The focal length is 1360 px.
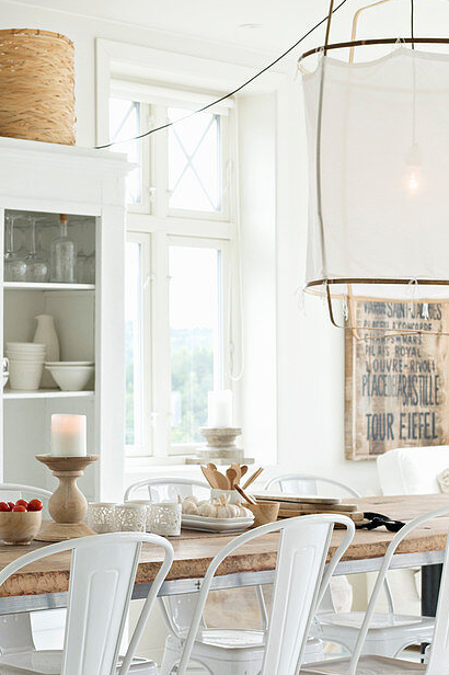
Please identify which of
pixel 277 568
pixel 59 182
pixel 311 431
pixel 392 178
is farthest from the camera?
pixel 311 431

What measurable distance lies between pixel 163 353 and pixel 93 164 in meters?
1.29

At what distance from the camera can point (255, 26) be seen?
5.72 m

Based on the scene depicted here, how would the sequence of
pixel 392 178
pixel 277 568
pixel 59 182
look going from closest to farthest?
pixel 277 568 → pixel 392 178 → pixel 59 182

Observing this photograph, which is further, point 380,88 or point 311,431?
point 311,431

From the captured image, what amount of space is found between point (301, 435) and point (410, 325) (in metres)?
1.04

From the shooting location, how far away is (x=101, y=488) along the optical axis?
4927mm

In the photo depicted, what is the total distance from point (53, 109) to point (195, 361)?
170 centimetres

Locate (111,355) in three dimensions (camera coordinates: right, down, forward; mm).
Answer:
(-415, 66, 4971)

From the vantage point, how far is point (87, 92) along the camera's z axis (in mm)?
5445

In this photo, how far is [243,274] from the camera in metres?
6.31

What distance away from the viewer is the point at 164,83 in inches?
234

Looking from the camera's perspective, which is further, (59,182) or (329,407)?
(329,407)

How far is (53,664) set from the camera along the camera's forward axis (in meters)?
3.35

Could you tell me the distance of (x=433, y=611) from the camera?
172 inches

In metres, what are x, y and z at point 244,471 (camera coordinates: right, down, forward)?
(0.06, 0.38, 3.80)

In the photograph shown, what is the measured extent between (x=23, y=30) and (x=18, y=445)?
1438 mm

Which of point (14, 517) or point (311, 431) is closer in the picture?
point (14, 517)

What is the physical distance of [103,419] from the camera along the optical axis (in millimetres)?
4944

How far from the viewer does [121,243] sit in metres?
5.01

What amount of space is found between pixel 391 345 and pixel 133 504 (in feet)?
12.1

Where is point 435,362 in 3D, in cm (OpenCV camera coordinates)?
(108, 13, 704)

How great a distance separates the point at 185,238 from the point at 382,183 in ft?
9.58
